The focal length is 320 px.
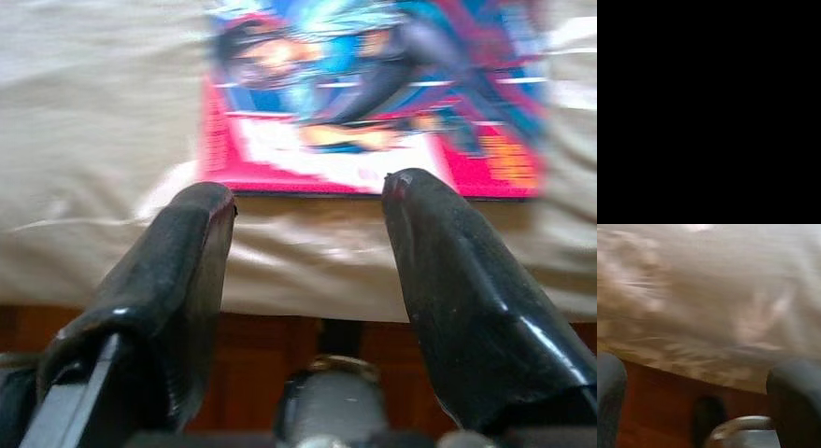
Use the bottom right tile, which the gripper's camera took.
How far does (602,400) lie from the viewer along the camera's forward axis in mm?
70

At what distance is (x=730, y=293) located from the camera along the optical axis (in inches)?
11.04

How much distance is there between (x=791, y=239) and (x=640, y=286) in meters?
0.135

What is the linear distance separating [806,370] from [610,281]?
0.749 ft

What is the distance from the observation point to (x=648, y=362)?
0.355 meters

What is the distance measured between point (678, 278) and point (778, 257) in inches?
3.40

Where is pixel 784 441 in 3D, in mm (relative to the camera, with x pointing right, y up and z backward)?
(21, -30, -92)

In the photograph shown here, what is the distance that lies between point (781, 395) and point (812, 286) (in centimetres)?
20.9

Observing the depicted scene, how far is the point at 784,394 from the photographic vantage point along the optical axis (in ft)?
0.300

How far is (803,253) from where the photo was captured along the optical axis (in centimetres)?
28.3

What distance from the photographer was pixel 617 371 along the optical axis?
0.090 meters

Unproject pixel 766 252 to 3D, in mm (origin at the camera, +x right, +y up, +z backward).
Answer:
(47, 70, -280)

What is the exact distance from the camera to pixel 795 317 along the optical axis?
287 millimetres

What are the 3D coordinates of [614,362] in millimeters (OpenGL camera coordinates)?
(-28, -8, -93)

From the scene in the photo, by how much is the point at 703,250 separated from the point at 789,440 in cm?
21.5

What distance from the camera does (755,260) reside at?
10.99 inches

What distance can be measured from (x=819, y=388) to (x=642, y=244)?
230 millimetres

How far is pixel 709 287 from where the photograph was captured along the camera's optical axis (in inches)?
10.98
